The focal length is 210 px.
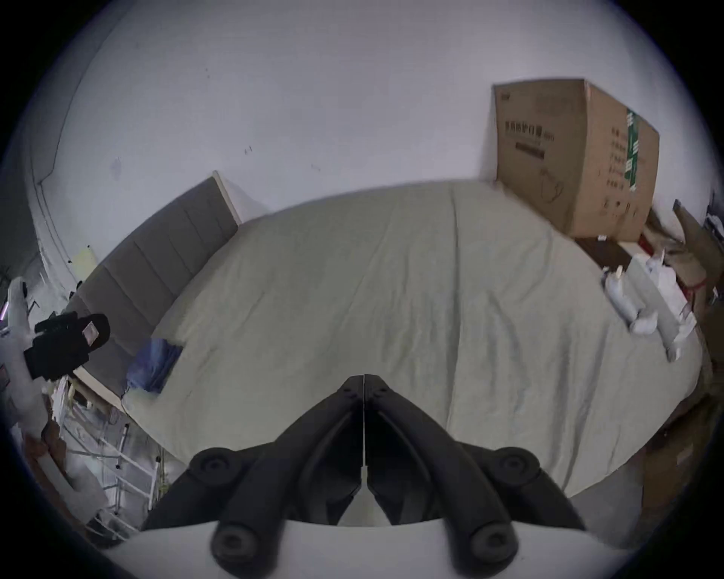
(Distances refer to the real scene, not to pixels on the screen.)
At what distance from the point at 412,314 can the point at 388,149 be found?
852 millimetres

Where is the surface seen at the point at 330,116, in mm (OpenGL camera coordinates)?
(-145, 811, -780)

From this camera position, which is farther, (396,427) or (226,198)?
(226,198)

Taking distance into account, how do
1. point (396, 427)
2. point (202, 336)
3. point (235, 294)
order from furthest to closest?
point (235, 294)
point (202, 336)
point (396, 427)

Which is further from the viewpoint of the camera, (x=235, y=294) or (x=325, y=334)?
(x=235, y=294)

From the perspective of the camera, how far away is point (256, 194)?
3.528 feet

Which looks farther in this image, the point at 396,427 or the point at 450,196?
the point at 450,196

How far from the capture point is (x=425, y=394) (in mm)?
309

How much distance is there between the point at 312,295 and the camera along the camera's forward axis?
1.779 ft

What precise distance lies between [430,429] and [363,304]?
423 mm

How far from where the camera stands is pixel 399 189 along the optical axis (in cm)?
100.9

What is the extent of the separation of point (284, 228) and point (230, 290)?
0.411 meters

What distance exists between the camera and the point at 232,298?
0.620 meters

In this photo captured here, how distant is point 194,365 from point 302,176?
38.94 inches

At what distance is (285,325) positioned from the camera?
48.5 centimetres

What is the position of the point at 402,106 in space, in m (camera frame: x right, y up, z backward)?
(0.184, 0.832, -0.725)

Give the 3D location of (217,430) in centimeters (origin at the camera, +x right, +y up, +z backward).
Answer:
(-29.2, -28.4, -30.8)

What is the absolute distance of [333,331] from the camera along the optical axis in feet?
1.460

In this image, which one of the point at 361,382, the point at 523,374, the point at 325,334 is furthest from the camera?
the point at 325,334

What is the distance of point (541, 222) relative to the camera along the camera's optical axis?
0.598 m

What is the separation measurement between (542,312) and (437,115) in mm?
934

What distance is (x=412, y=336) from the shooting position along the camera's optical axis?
396 millimetres

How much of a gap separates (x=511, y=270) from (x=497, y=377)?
0.301 metres
